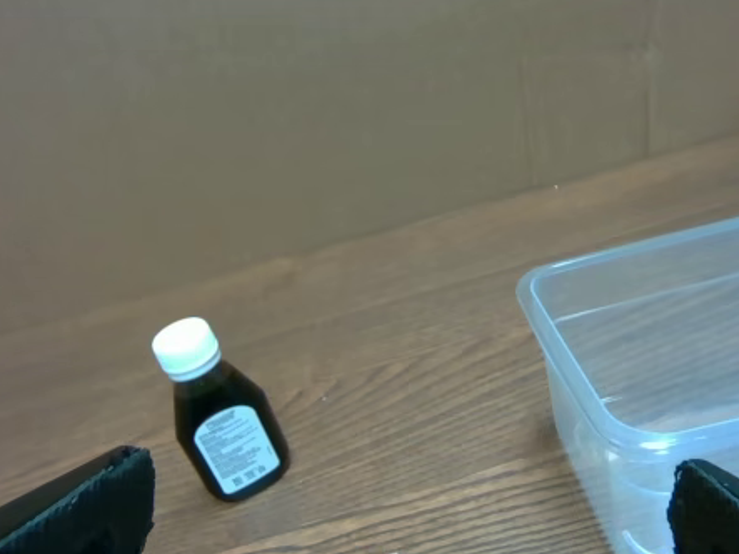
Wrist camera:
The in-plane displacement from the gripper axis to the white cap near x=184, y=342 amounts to 11.6cm left and 7.5cm down.
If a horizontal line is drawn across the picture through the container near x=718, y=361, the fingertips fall below it.
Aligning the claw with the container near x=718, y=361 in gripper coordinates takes 19.0cm right and 11.5cm down.
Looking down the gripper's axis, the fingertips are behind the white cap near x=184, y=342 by 16.4cm.
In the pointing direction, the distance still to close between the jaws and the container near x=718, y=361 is 20.8cm.
